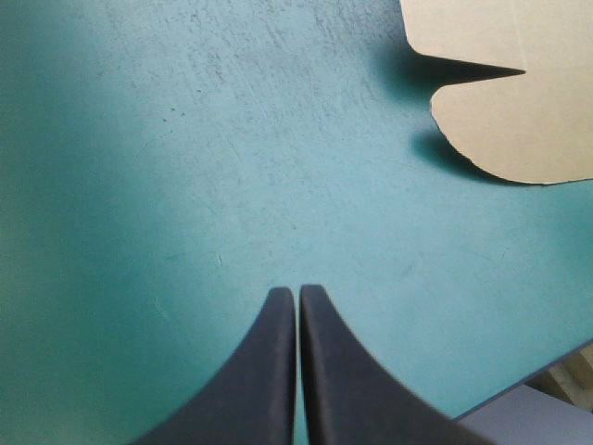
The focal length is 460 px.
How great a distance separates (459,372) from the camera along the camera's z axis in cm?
32.4

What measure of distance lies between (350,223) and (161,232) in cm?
15.0

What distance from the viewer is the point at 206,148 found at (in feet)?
1.290

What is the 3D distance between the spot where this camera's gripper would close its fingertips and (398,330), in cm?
23.6

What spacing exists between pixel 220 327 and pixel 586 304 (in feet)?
0.898

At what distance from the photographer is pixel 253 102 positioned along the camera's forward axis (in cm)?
41.6

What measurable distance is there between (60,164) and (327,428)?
380 mm

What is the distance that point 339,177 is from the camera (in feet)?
1.265

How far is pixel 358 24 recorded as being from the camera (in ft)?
1.516

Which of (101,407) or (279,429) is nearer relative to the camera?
(279,429)

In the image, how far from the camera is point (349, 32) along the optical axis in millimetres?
457

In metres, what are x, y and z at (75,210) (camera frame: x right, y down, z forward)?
(-0.171, 0.009, 0.364)

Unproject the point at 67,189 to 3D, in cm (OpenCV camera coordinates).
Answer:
(-18.2, -0.8, 37.2)

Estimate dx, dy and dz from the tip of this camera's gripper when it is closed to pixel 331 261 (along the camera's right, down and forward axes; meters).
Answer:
(0.028, 0.017, 0.234)

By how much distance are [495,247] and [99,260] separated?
12.06 inches

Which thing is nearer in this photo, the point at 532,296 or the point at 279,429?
the point at 279,429

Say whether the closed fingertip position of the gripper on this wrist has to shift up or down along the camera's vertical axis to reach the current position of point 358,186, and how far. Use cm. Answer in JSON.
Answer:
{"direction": "up", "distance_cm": 4.2}

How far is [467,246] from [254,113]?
0.696 ft

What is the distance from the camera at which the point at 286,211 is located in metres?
0.370

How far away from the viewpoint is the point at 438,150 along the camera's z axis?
402 mm

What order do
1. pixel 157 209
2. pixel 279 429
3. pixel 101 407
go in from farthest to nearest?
pixel 157 209, pixel 101 407, pixel 279 429

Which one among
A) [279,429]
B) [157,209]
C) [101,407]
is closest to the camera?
[279,429]

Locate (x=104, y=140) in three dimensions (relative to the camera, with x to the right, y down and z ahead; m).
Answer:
(-0.161, -0.051, 0.393)

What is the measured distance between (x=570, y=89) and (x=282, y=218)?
0.891 ft

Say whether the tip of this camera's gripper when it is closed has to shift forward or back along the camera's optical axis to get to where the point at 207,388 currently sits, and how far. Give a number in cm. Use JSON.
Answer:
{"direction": "back", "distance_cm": 4.6}

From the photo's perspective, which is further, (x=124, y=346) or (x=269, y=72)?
(x=269, y=72)

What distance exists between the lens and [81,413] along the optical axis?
30.2cm
